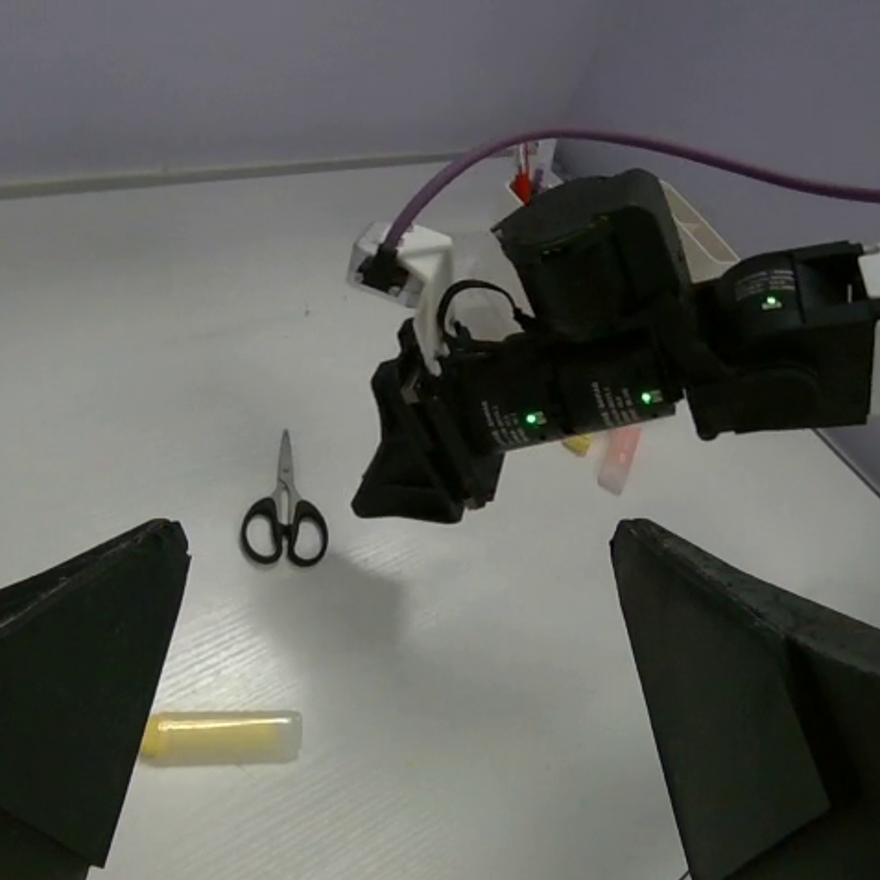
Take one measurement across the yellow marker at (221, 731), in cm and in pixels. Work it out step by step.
True size ≈ 2.7 cm
Opposite edges: (221, 713), (221, 764)
Size in the image = 764 − 713 = 51 px
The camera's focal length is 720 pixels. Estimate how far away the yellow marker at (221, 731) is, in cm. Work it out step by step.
Distance from the camera = focal length × true size ÷ size in the image = 720 × 2.7 ÷ 51 = 38.1 cm
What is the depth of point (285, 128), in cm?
75.5
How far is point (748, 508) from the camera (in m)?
0.660
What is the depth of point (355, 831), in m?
0.393
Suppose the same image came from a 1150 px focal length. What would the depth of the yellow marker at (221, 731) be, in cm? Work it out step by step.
Distance from the camera = focal length × true size ÷ size in the image = 1150 × 2.7 ÷ 51 = 60.9 cm
